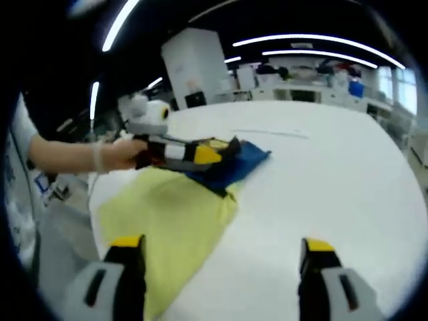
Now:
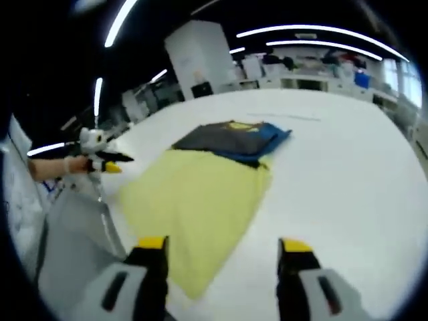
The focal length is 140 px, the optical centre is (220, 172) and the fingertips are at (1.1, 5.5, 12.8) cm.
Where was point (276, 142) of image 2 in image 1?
[250, 166]
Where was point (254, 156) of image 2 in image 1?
[222, 183]
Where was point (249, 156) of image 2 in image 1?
[218, 183]
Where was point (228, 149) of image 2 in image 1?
[200, 173]
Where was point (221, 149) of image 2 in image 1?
[193, 172]
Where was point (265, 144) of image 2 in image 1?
[237, 170]
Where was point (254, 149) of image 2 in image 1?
[224, 175]
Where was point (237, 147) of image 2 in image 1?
[209, 171]
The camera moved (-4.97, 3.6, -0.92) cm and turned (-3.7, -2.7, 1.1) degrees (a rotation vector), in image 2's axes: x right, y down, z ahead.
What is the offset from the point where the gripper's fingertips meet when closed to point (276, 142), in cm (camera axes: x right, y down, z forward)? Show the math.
Same point in image 1: (250, 166)
Lens distortion: too large to triangulate
Estimated depth: about 28.5 cm
Right of the camera: about 12.2 cm
Down from the camera: about -6.7 cm
From the fingertips = (right, down, depth) - fingertips = (12.2, -6.7, 28.5) - (1.1, 5.5, 12.8) = (11.1, -12.2, 15.7) cm
Would closing now pinch that exact spot? no
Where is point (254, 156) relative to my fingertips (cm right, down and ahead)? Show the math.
Same point in image 1: (222, 183)
Lens distortion: small
With the camera's turn undone = (222, 183) rotated by (3.7, 2.7, -1.1) degrees = (229, 174)
Shift in x = 229 - 254 = -25 px
Pixels from centre = 229 - 220 = 9 px
Depth = (focal length * move right - pixels from centre * move ahead) / shift = (140 * (-4.97) - 9 * (-0.92)) / (-25) = (-695.8 - (-8.28)) / (-25) = -687.52 / (-25) = 27.5 cm
Right of the camera: about 6.8 cm
Down from the camera: about -3.3 cm
From the fingertips = (right, down, depth) - fingertips = (6.8, -3.3, 27.5) - (1.1, 5.5, 12.8) = (5.7, -8.8, 14.7) cm
Would closing now pinch that exact spot? no
